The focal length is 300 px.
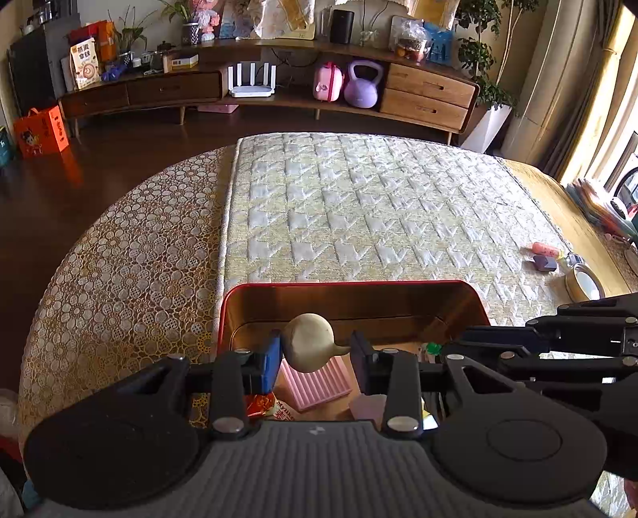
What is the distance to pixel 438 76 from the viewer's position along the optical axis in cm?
121.1

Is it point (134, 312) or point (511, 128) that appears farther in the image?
point (511, 128)

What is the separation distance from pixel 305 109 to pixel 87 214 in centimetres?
134.8

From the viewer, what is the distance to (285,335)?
0.14m

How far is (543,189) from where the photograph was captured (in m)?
0.48

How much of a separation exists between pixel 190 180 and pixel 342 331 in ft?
0.91

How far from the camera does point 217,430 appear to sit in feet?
0.18

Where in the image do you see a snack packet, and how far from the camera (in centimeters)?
(263, 406), 16.3 centimeters

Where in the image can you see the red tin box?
(359, 287)

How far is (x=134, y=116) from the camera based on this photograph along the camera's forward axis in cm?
152.1

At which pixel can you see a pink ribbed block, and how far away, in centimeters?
[319, 384], 19.3 centimeters

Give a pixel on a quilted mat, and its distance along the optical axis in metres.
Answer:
[379, 207], 0.350 metres

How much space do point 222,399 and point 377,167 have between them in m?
0.40

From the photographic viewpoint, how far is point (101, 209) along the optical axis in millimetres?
990

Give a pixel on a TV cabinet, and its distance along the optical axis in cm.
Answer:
[279, 83], 151.6 cm

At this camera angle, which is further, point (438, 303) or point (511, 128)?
point (511, 128)

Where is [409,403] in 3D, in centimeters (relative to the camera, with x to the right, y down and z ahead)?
(2.4, 3.5, 6.8)

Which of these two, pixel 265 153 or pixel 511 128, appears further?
pixel 511 128

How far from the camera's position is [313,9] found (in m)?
1.10

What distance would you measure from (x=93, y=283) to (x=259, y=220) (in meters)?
0.19

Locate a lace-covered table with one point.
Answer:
(131,259)

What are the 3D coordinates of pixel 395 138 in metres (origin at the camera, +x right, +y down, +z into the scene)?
(0.140, -0.225, 0.482)

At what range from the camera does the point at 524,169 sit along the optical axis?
514mm
